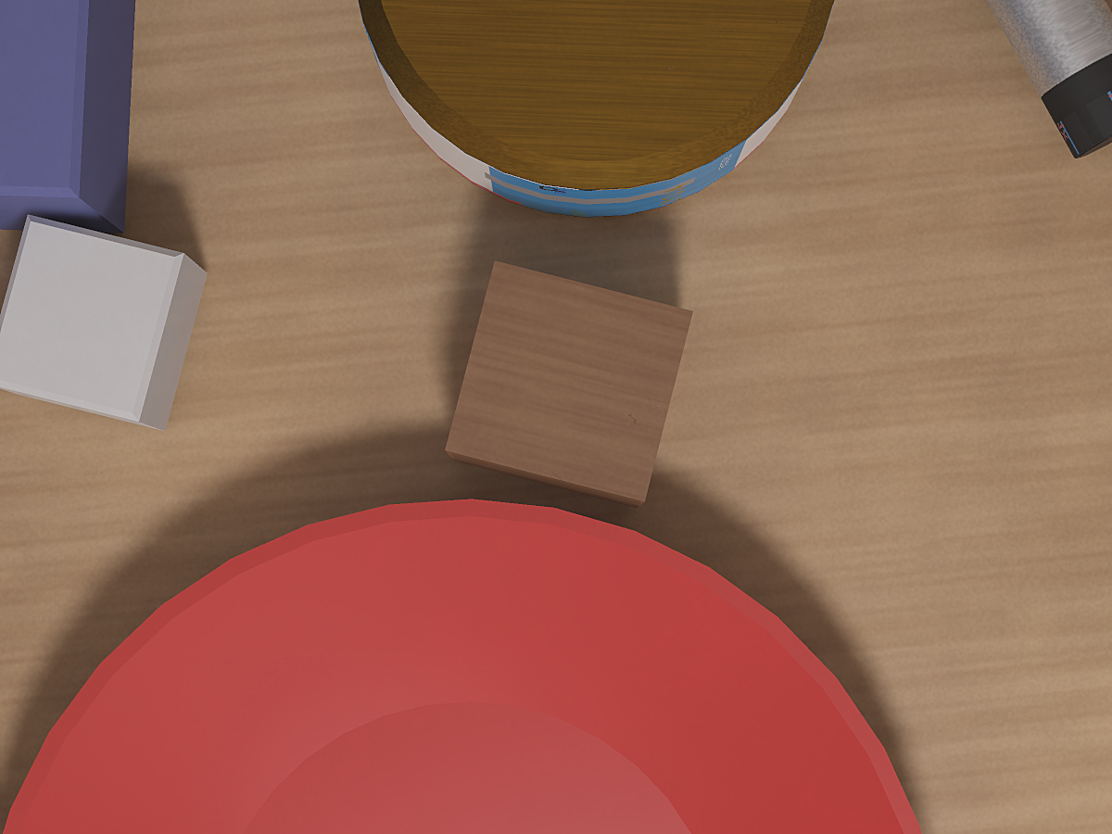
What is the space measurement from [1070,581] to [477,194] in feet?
0.434

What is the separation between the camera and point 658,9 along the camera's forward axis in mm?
337

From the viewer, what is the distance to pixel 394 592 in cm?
34.9

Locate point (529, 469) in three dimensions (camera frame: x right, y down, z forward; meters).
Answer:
(-0.005, 0.009, 0.335)

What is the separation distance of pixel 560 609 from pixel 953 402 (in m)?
0.084

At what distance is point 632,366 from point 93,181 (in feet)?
0.327

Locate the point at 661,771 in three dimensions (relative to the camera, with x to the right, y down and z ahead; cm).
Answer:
(1.9, 6.4, 35.7)

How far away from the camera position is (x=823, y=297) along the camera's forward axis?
1.210 feet

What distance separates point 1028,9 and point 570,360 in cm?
10.7

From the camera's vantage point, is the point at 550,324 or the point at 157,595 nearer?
the point at 550,324

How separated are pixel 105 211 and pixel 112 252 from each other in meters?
0.012

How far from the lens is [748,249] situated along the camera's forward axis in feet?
1.212

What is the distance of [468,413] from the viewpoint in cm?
33.6

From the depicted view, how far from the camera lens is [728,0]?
0.338 m

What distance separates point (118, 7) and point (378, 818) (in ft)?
0.509

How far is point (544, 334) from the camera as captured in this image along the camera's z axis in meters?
0.337

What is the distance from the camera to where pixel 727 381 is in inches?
14.47

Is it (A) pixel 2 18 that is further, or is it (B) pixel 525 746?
(B) pixel 525 746

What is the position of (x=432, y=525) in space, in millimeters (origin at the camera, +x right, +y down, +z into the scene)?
(-22, 19, 342)

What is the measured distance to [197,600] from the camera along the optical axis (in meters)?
0.340

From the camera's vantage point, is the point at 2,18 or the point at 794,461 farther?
the point at 794,461
